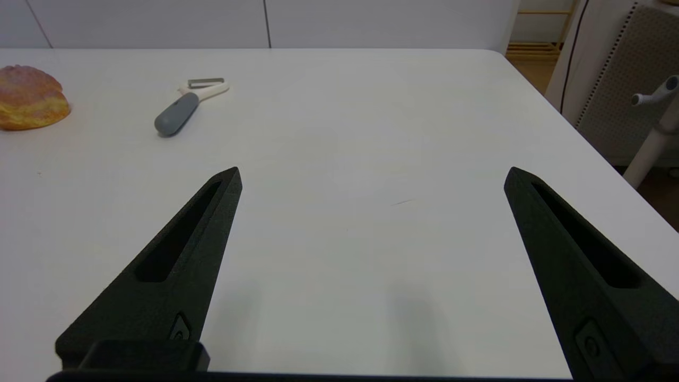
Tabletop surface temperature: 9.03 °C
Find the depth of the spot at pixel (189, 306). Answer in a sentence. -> The range from the camera to the spot at pixel (189, 306) is 0.08 m.
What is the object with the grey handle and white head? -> It looks like a vegetable peeler.
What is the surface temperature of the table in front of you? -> 9.03 °C
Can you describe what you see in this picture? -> My two dark gripper fingers reach over a mostly empty white table that has a peeler and a pastry-like item near its far left side.
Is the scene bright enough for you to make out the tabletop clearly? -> Yes, the tabletop is brightly and evenly lit.
